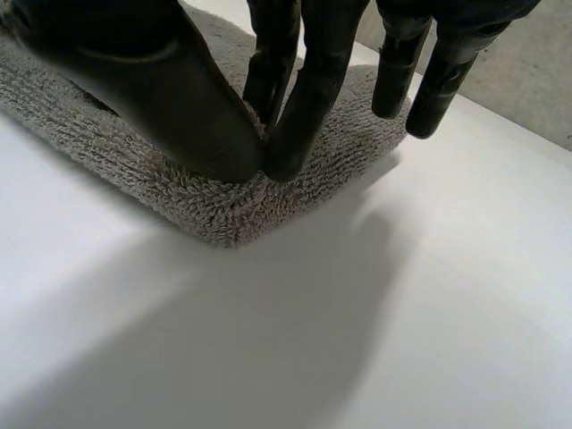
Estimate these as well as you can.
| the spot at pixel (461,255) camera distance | 0.287 m |
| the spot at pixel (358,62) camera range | 0.599 m |
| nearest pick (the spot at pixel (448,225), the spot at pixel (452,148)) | The spot at pixel (448,225) |
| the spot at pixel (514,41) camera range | 0.558 m |
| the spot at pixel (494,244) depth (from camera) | 0.312 m |
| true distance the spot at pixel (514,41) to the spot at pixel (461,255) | 0.467 m |
